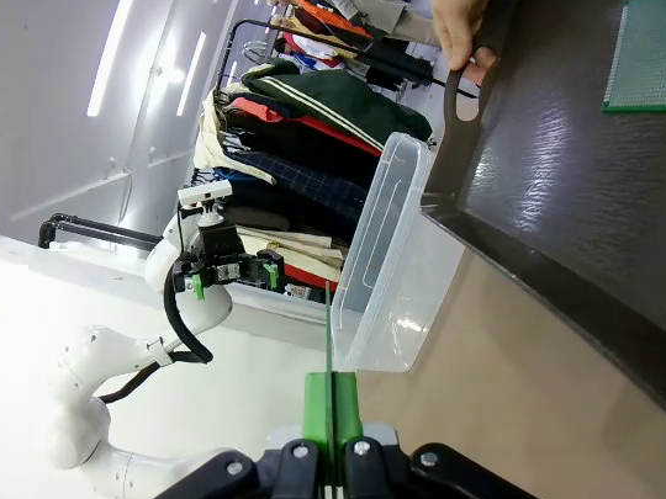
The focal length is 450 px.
Query: The surface at (x=410, y=420) is how far from the camera?
Result: roughly 56.1 centimeters
Query: What's the extra depth of the surface at (x=152, y=339) beyond the surface at (x=357, y=466)?
Result: roughly 66.7 centimeters
Query: Are the camera and the surface at (x=107, y=52) less than 400 centimeters apart?
Result: yes
Query: dist the surface at (x=152, y=339) to the surface at (x=107, y=52)?
Result: roughly 278.8 centimeters
Query: Range to the surface at (x=343, y=15)?
Result: roughly 270.8 centimeters
Query: Tell me the distance from the camera to the surface at (x=142, y=377).
Result: roughly 79.1 centimeters
Query: Please report the distance between the lens and the surface at (x=40, y=304).
Result: roughly 169.5 centimeters
